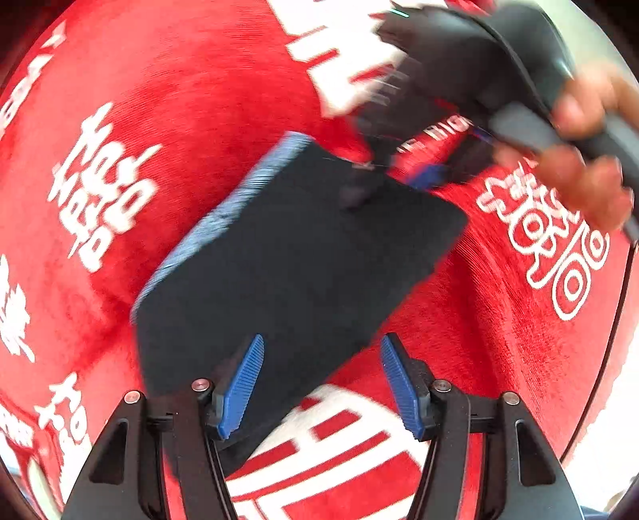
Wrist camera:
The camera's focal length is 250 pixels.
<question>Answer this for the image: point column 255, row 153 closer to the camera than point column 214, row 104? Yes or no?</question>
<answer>No.</answer>
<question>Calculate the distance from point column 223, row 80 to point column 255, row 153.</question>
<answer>4.1 inches.</answer>
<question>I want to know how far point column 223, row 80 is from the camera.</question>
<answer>7.6 inches.</answer>
